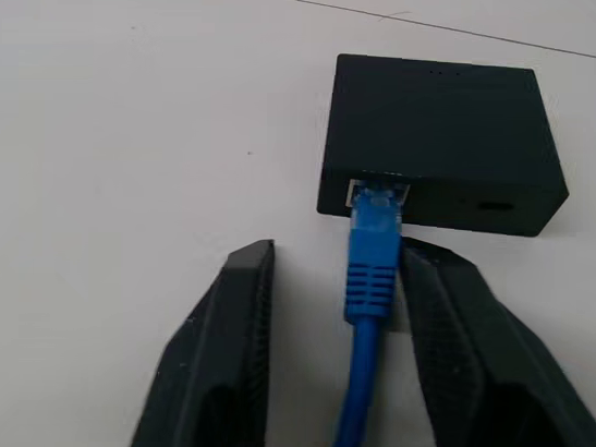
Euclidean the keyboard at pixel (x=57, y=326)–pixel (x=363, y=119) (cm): Not in the image.
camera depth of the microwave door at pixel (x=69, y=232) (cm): Can't see any microwave door.
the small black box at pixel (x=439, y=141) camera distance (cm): 10.2
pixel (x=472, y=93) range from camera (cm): 11.2
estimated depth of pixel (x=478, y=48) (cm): 16.2
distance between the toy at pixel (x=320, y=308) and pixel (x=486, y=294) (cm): Not in the image.
